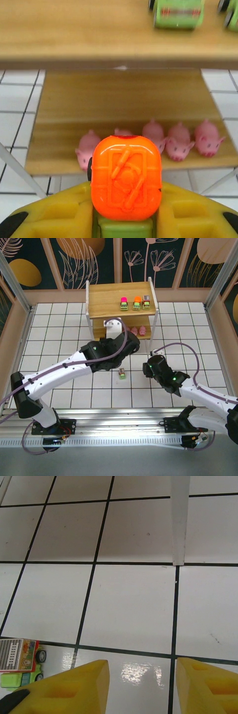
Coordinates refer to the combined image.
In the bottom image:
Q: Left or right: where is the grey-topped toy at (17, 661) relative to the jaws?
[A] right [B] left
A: B
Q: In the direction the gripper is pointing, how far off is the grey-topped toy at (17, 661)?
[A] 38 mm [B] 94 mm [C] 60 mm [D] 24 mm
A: C
